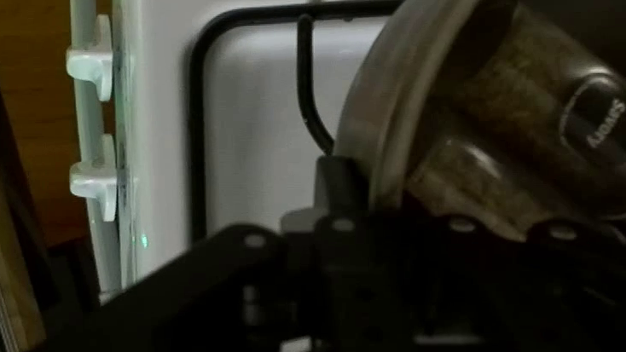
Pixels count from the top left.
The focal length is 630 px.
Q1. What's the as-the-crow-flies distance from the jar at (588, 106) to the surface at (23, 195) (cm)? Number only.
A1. 44.9

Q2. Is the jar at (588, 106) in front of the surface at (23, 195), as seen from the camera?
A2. Yes

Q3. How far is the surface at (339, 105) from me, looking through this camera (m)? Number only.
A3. 0.306

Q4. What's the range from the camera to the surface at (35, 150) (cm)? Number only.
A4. 118.5

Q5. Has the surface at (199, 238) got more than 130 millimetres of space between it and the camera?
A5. Yes

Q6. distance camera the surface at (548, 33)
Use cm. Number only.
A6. 19.1

